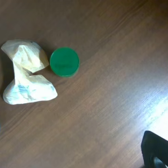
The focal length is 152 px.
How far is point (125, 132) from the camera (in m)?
0.410
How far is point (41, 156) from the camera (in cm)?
42.4
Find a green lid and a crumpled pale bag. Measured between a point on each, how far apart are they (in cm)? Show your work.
Green lid: at (64, 61), depth ~ 34.0 cm
Crumpled pale bag: at (26, 75), depth ~ 37.1 cm
Offset in the image plane ~ 9.7 cm
Depth offset = 37.1 - 34.0 = 3.1 cm
Distance = sqrt(offset in the image plane**2 + depth offset**2) = sqrt(9.7**2 + 3.1**2) = 10.2 cm
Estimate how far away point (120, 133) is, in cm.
41.1
